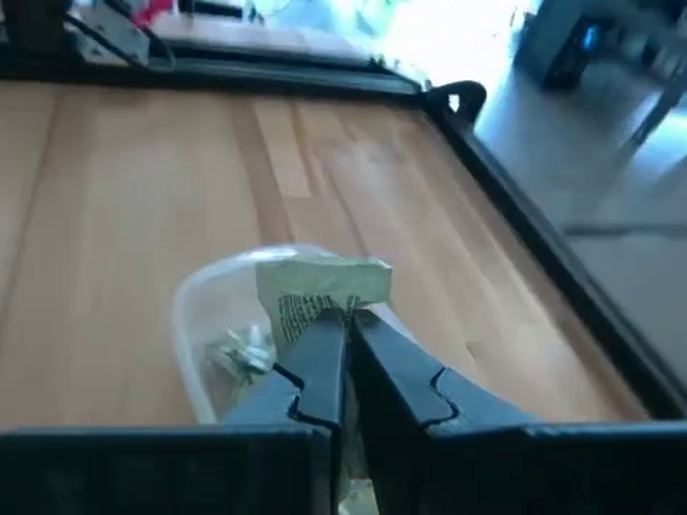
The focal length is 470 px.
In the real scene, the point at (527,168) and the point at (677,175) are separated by 3.4 ft, point to point.
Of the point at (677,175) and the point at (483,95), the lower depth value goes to the point at (483,95).
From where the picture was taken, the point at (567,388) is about 0.9 ft away.
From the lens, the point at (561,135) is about 8.9 ft away.
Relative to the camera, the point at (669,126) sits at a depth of 10.3 ft.
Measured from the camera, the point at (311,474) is 0.1 ft away.
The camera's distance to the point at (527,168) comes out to 7.6 ft.
